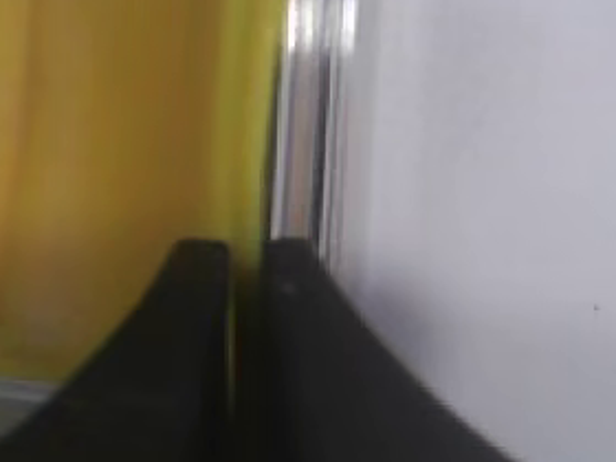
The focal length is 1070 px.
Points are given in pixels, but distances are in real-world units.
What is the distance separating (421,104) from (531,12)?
2.5 cm

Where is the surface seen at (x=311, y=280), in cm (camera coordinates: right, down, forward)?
(0.0, 0.5, 10.7)

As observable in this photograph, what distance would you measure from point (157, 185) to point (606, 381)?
8.6 centimetres

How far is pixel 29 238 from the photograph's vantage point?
0.174 meters

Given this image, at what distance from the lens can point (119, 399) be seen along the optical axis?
0.083 metres

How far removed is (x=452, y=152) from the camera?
195 millimetres

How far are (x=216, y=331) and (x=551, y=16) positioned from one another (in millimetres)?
115

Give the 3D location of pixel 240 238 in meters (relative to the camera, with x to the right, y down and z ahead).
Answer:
(-0.008, 0.001, 0.136)

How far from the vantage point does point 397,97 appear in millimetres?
197

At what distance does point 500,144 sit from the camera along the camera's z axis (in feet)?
0.634

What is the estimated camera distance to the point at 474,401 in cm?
19.7

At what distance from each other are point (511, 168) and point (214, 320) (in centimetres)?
10.6

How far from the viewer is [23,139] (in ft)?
0.579

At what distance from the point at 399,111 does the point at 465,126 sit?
1.2cm

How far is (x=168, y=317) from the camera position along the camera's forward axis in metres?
0.098

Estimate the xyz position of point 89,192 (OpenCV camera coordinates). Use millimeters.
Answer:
(-34, -6, 166)

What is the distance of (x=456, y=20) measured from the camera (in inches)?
7.63

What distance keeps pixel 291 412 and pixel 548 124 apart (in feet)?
0.394
